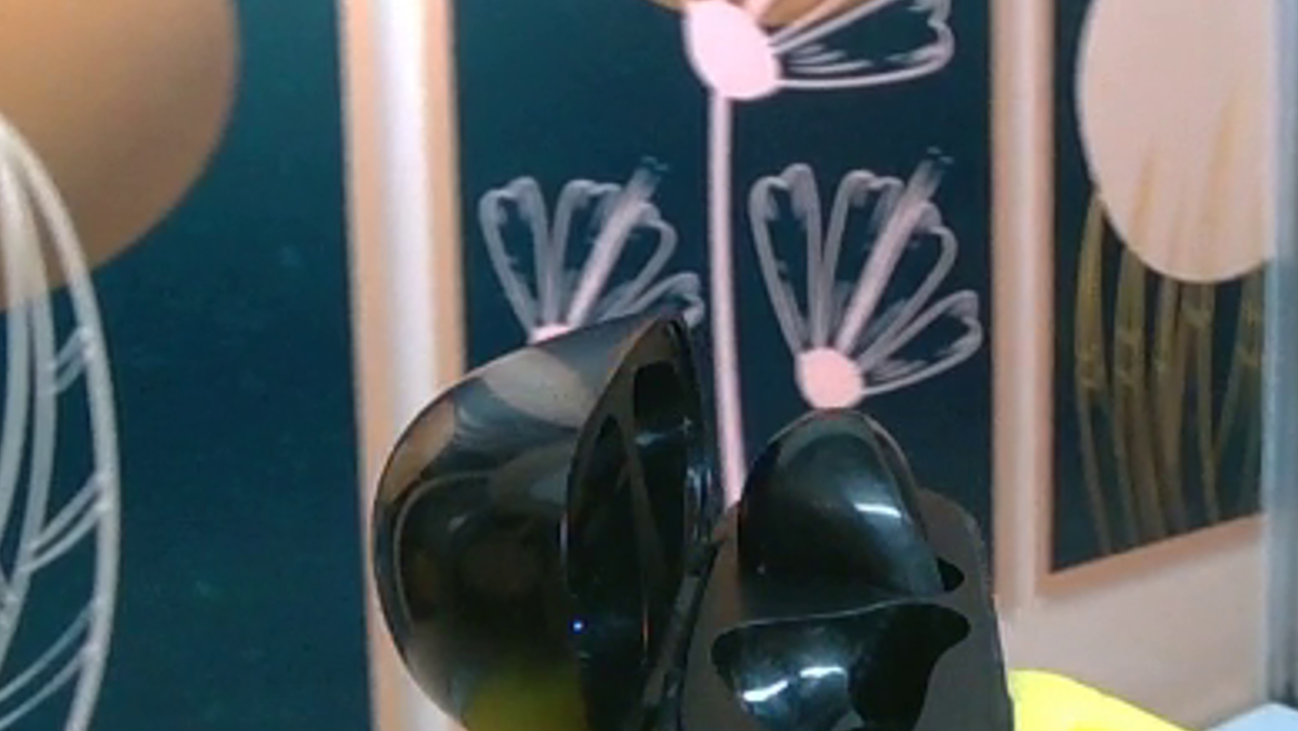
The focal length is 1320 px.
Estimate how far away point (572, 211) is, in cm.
57.7
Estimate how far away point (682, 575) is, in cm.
8.6
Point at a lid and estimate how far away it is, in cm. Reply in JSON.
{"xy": [542, 519], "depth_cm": 7.0}
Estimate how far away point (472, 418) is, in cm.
8.0
